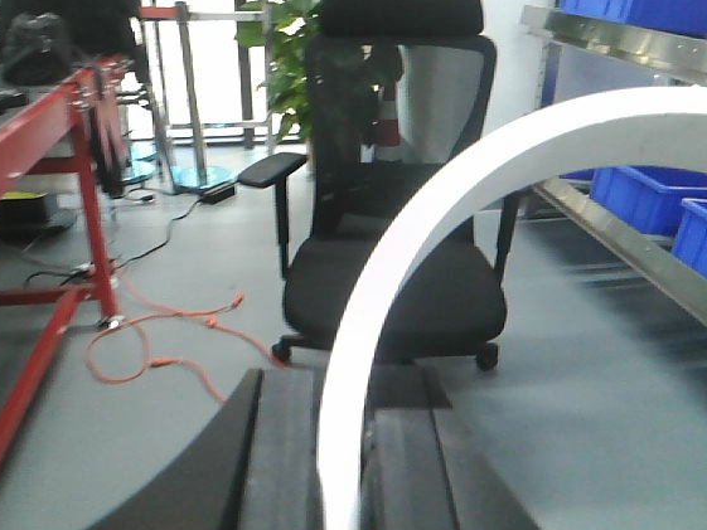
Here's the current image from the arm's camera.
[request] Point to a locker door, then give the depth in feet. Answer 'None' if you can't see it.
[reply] None
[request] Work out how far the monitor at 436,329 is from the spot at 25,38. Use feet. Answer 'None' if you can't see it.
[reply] None
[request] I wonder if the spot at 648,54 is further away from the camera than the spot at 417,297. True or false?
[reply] True
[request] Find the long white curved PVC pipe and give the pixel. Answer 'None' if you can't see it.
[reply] 508,151
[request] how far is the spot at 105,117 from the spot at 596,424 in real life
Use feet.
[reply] 5.4
